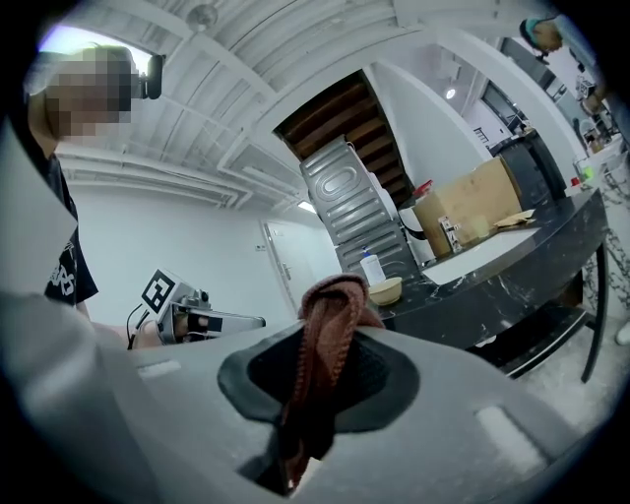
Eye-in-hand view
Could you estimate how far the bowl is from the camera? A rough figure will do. 0.37 metres.
